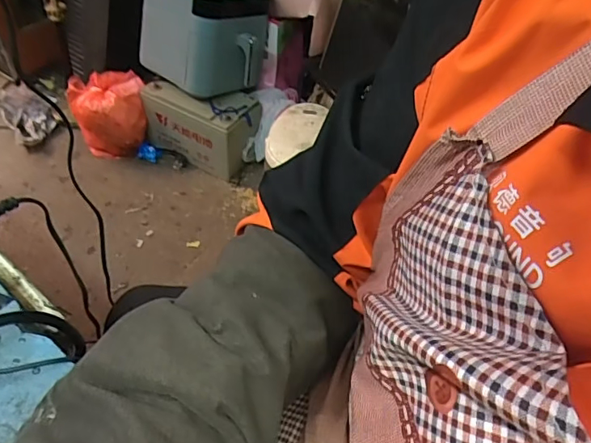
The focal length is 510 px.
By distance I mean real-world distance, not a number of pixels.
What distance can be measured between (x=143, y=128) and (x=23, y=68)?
1.979ft

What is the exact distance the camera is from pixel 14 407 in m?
0.30

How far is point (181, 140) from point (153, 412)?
59.87 inches

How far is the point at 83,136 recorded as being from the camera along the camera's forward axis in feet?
5.57

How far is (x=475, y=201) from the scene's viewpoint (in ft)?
0.65

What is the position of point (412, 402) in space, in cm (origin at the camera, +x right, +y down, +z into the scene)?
(4.8, 7.5, 21.2)

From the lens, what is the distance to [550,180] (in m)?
0.18

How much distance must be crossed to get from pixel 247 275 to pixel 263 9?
1578 mm

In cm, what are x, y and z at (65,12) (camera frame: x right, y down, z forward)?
(-73.9, -67.2, 165.3)

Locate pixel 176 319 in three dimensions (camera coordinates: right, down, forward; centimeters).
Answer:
(-6.5, 5.3, 28.0)

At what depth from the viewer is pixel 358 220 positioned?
30.3cm

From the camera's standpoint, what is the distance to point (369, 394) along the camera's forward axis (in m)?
0.24

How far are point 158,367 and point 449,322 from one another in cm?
13.7

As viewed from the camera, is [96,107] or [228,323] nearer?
[228,323]

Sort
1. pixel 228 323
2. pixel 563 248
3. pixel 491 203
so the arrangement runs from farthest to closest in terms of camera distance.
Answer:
pixel 228 323 → pixel 491 203 → pixel 563 248

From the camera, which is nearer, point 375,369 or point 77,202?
point 375,369

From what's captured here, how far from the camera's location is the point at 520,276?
17.3 cm

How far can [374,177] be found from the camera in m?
0.28

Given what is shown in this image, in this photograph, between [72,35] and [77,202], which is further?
[72,35]

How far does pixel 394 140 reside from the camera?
0.901 feet

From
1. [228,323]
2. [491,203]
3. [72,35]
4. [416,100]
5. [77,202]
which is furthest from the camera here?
[72,35]

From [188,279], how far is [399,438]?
1257 mm

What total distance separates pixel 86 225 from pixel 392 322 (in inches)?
57.30
